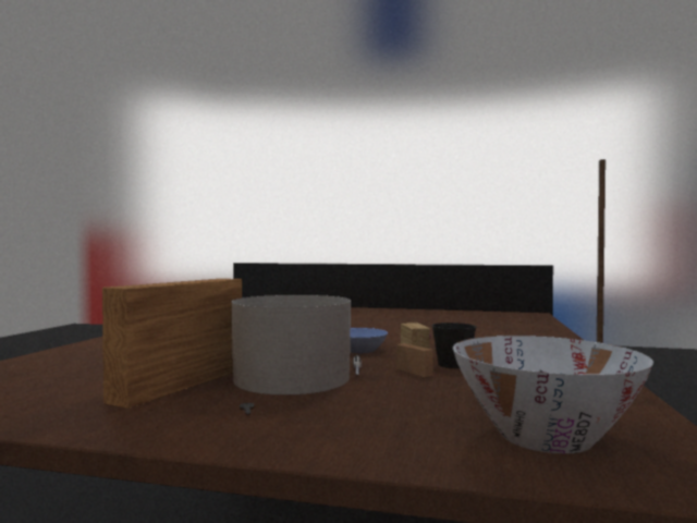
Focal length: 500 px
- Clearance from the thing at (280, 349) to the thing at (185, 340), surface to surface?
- About 0.013 metres.
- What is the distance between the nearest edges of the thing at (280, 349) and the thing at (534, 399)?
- About 0.215 metres.
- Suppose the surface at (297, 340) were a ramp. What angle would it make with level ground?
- About 89°.
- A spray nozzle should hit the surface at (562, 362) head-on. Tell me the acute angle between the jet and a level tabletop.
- About 27°.
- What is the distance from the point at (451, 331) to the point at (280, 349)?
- About 0.330 metres.
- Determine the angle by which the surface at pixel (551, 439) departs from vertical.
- About 35°.
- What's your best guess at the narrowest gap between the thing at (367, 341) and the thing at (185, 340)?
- About 0.223 metres.
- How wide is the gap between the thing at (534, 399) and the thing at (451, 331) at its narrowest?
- About 0.213 metres.
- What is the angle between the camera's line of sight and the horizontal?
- About 1°.
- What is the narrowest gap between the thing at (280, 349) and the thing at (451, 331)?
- About 0.171 metres.
